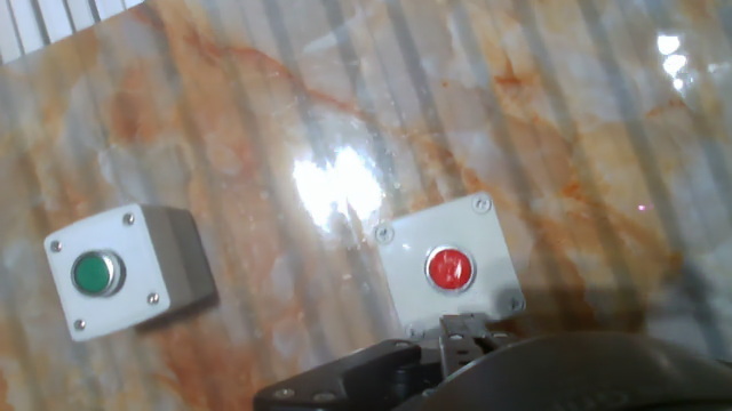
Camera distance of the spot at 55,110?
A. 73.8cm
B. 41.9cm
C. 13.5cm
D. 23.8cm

B.

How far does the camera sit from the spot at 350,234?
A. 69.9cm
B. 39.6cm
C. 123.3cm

B.

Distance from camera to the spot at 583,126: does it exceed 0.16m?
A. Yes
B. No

A.

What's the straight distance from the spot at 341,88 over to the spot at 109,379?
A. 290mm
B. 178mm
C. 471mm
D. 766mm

A.

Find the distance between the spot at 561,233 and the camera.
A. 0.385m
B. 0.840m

A.

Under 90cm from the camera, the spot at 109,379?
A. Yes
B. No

A.

